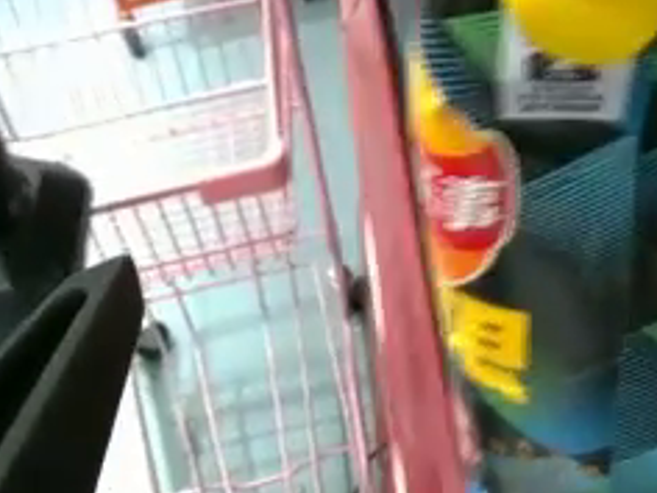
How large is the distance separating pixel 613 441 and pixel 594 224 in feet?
0.17

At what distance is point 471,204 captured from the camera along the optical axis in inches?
5.54

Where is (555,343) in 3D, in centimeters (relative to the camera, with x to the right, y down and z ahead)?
(3.9, 1.7, 15.2)

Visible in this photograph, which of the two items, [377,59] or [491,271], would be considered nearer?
[491,271]

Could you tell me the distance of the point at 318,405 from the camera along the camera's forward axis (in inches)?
56.82

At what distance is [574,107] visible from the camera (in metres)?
0.12

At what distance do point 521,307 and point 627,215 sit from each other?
2.6cm

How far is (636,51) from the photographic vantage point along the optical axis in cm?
11.3

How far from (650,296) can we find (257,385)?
1.39m

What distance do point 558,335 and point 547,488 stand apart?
4.5 centimetres

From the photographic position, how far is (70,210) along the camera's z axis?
2.185 feet

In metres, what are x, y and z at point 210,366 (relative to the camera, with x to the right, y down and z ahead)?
(-0.195, 0.209, 1.564)

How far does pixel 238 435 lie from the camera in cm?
143.5

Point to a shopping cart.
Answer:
(226, 238)

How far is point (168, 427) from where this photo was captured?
1.48m

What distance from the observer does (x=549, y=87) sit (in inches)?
4.77
